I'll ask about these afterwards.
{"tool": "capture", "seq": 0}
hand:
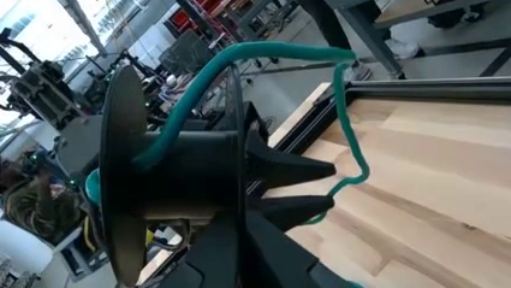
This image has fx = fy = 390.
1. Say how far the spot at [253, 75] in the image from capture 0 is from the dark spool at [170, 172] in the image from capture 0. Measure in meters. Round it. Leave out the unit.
5.1
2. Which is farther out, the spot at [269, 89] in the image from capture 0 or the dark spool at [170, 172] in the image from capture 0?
spot at [269, 89] in the image from capture 0
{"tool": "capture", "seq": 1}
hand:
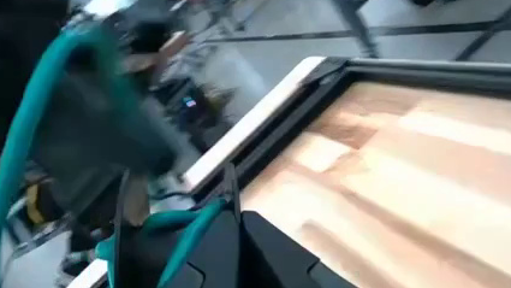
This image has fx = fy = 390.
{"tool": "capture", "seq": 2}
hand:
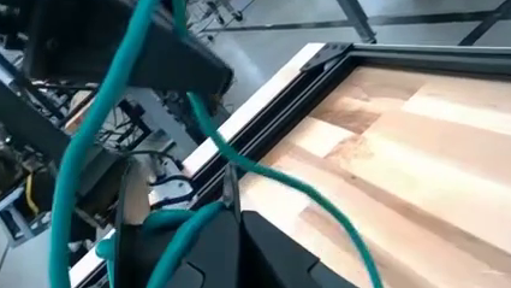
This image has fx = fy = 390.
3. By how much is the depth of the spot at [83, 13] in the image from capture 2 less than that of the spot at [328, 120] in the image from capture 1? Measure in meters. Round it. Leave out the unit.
0.4
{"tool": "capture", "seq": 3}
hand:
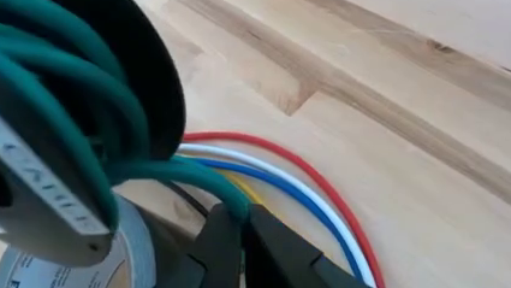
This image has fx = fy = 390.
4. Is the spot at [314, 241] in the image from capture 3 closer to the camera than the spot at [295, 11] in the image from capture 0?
yes
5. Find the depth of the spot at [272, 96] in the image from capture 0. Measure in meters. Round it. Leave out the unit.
4.0
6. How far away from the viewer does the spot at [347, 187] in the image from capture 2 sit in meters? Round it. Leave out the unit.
0.4
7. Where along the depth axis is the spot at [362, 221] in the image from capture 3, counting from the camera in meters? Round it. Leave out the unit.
0.2
